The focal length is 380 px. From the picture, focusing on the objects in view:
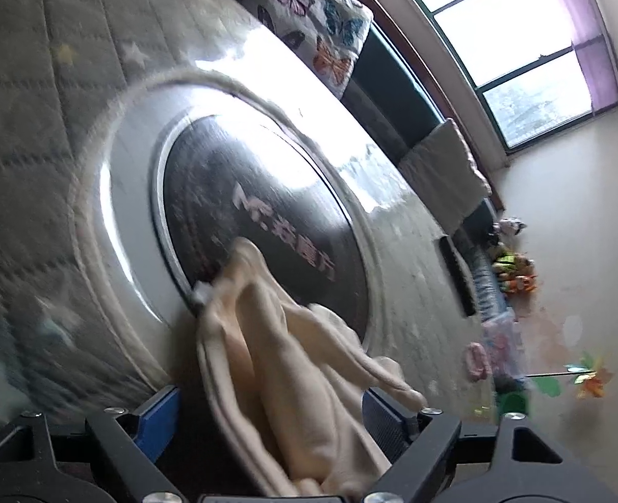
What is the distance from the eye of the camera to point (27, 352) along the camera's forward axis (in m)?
0.112

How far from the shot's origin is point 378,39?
5.378 feet

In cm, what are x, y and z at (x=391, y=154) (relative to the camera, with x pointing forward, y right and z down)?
(204.0, 46.0, -54.1)

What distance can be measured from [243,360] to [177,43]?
275 mm

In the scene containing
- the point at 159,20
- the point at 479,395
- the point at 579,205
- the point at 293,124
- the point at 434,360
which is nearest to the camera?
the point at 159,20

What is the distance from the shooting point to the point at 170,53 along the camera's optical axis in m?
0.272

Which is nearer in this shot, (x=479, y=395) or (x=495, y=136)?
(x=479, y=395)

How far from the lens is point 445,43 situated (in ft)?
7.635

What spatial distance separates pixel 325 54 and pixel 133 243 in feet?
4.843

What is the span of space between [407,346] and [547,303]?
2.213 metres

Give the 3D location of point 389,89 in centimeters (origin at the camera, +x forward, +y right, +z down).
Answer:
(181.5, 42.7, -84.5)

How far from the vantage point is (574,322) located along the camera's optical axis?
1.872m

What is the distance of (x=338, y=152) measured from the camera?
45.9cm

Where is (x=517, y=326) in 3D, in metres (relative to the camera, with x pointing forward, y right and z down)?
(2.141, 1.351, 0.432)

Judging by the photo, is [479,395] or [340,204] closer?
[340,204]

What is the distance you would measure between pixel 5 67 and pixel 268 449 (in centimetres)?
24.7

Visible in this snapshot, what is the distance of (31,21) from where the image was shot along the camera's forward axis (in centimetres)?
16.5

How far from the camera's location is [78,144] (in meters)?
0.170

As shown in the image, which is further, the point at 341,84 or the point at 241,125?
the point at 341,84

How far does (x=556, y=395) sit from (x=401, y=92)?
68.38 inches

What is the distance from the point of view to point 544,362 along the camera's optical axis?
187.8 centimetres

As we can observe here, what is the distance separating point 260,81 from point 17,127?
0.277 meters

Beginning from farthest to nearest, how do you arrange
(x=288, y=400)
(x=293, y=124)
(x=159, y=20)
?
(x=293, y=124)
(x=159, y=20)
(x=288, y=400)
